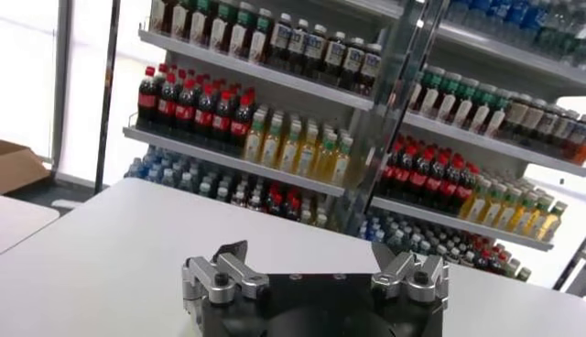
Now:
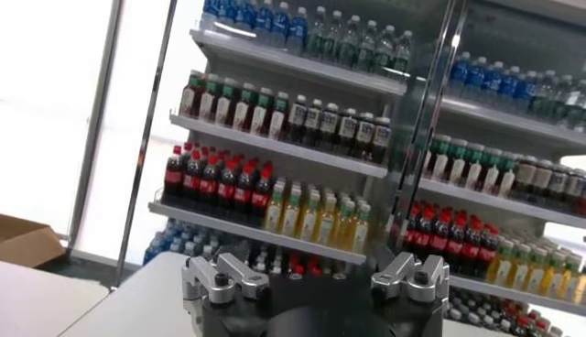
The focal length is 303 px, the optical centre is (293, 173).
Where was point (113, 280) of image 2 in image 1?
hidden
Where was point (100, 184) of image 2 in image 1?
[77, 106]
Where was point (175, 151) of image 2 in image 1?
[147, 72]
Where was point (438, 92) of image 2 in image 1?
[436, 16]
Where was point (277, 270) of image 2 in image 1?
[256, 199]
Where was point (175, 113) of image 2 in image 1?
[145, 28]
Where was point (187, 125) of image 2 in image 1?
[160, 44]
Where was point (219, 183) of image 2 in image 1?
[196, 109]
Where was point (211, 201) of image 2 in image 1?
[188, 127]
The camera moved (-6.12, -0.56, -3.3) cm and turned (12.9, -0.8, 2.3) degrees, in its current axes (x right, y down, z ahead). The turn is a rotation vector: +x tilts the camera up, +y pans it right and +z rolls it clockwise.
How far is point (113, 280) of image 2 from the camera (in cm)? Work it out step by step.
Match in image 1: hidden, so can't triangulate
Estimated depth ≈ 177.0 cm
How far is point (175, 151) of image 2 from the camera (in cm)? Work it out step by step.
Match in image 1: (147, 72)
Lens distortion: small
With the camera's turn undone = (147, 72) rotated by (-12.9, 0.8, -2.3) degrees = (156, 149)
Disparity in x = 156 - 175 = -19 px
Pixels from centre = 156 - 293 = -137 px
Depth = (focal length × move right - pixels from centre × move ahead) / disparity = (303 × (-6.12) - (-137) × (-3.3)) / (-19) = (-1854.36 - 452.1) / (-19) = -2306.46 / (-19) = 121.4 cm
